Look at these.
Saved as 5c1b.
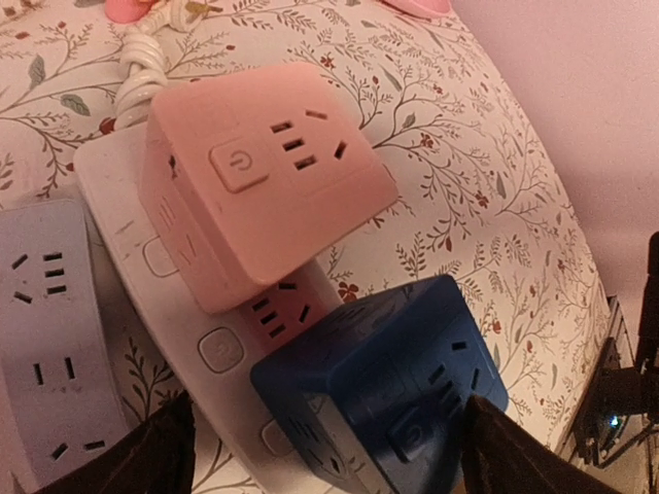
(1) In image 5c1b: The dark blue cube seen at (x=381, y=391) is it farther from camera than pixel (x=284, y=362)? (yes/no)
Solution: no
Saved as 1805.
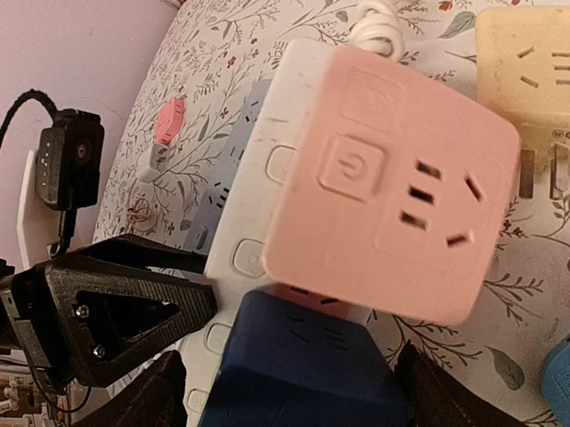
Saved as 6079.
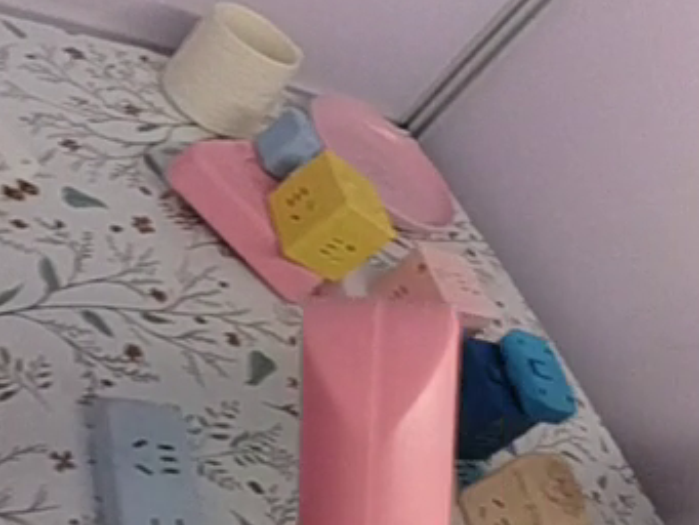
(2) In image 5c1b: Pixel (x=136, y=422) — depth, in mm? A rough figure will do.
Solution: About 121 millimetres.
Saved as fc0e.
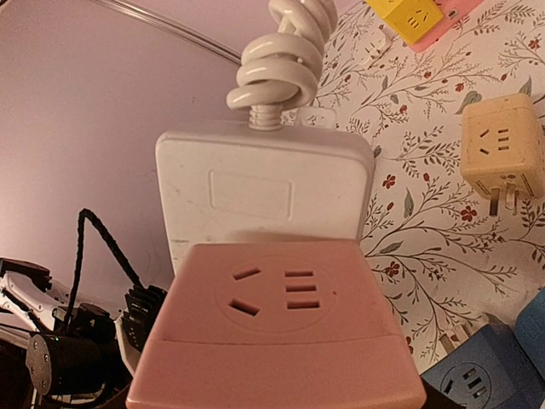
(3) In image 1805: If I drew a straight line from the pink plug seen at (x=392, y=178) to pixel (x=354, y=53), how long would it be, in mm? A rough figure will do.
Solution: Approximately 31 millimetres.
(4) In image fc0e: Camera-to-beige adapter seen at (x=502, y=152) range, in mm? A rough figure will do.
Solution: Around 139 millimetres.
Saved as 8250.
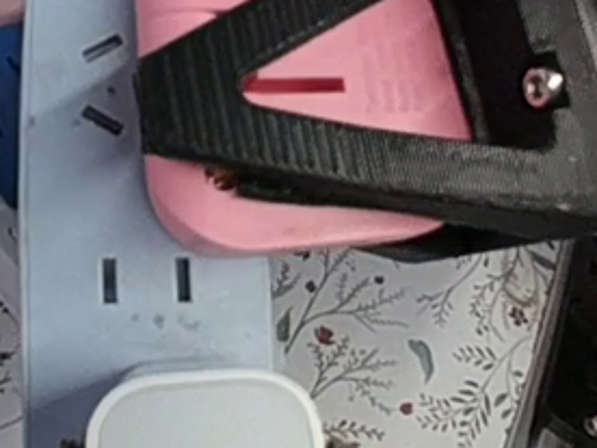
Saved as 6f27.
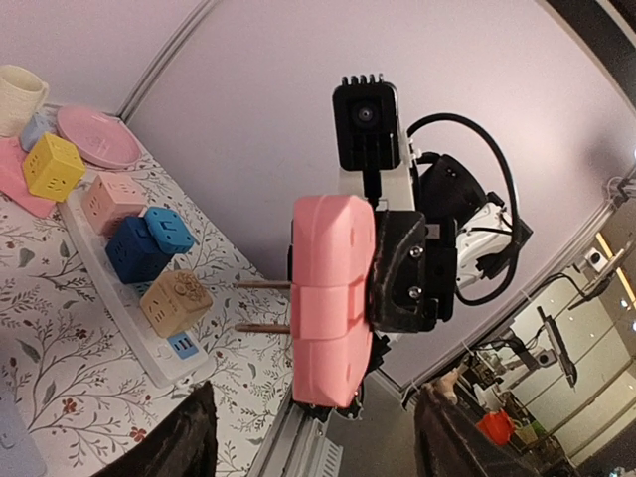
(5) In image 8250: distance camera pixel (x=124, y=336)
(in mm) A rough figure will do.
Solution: Looks like 120 millimetres.
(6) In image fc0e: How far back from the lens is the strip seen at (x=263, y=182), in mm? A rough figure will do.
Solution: Roughly 93 millimetres.
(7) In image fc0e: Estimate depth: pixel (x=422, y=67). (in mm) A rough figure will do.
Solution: I'd estimate 297 millimetres.
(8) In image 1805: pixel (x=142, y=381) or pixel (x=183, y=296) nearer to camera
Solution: Pretty sure it's pixel (x=142, y=381).
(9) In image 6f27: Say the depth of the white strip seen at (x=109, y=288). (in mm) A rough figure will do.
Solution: Roughly 341 millimetres.
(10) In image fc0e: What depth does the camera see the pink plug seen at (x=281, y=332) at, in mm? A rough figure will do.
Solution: It's 58 millimetres away.
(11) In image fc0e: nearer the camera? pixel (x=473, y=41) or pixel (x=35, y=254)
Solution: Pretty sure it's pixel (x=473, y=41).
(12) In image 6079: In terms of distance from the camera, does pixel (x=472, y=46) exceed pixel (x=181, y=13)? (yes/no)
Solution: yes
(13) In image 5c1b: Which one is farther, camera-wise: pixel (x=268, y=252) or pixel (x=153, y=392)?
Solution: I'd go with pixel (x=153, y=392).
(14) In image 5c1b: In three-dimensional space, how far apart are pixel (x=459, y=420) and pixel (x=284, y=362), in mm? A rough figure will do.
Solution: Around 58 millimetres, point to point.
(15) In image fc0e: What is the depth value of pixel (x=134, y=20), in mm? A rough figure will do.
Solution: Roughly 719 millimetres from the viewpoint.
